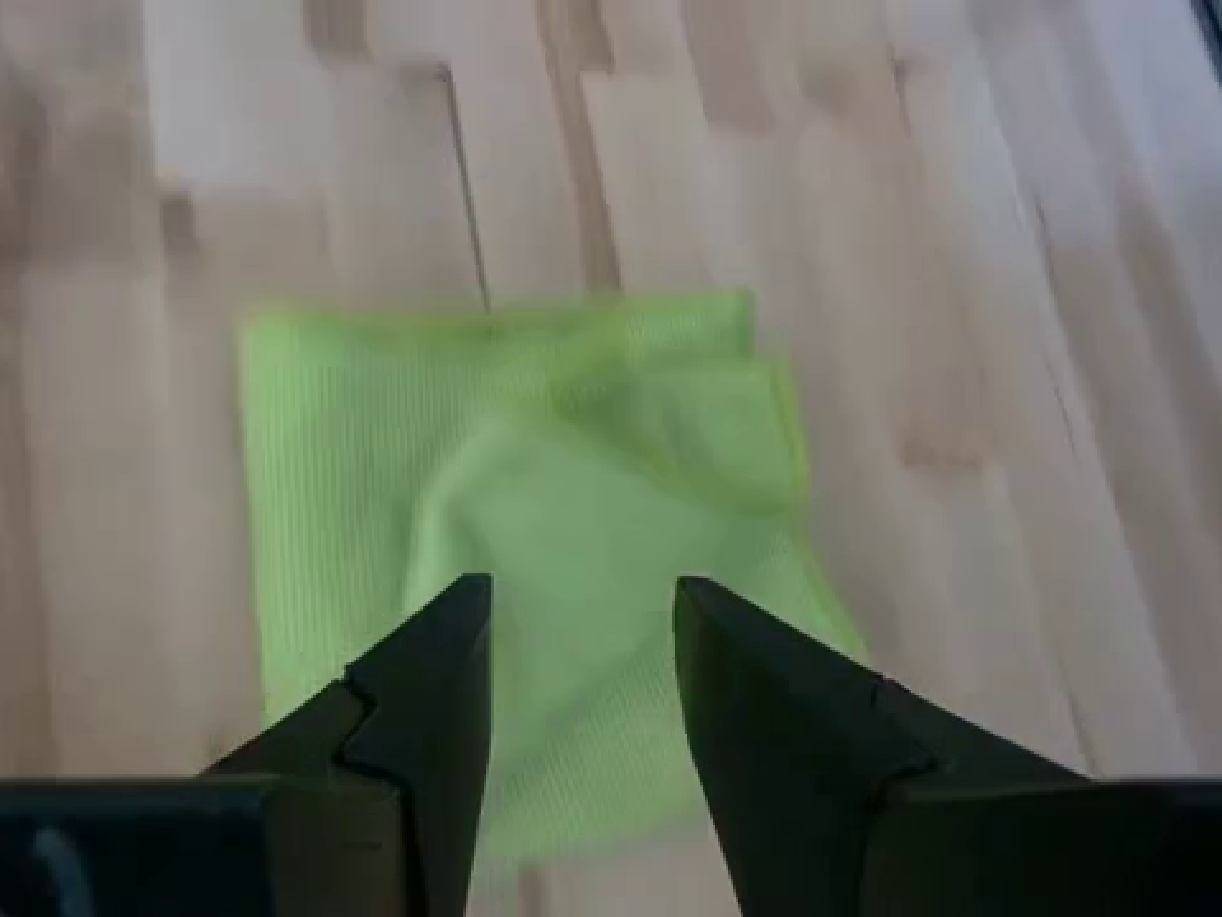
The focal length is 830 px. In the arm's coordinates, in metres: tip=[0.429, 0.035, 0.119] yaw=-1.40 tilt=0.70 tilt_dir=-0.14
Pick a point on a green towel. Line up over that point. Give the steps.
Green towel: at (558, 447)
Where the gripper would land: (446, 668)
Gap right in the picture ≈ 0.027 m
Gap up in the picture ≈ 0.057 m
Picture right, in the arm's axes = (cos(yaw), sin(yaw)) = (cos(-1.40), sin(-1.40)) = (0.170, -0.985)
Picture up, in the arm's axes = (-sin(yaw), cos(yaw)) = (0.985, 0.170)
Move = gap right × picture right + gap up × picture up = 0.027 × (0.170, -0.985) + 0.057 × (0.985, 0.170) = (0.061, -0.017) m
Goal = tip + move = (0.429, 0.035) + (0.061, -0.017) = (0.490, 0.018) m
Distance to move = √(0.061² + (-0.017)²) = 0.063 m
Lined up to begin with (within 0.02 m)? 0.063 ≥ 0.02, so no
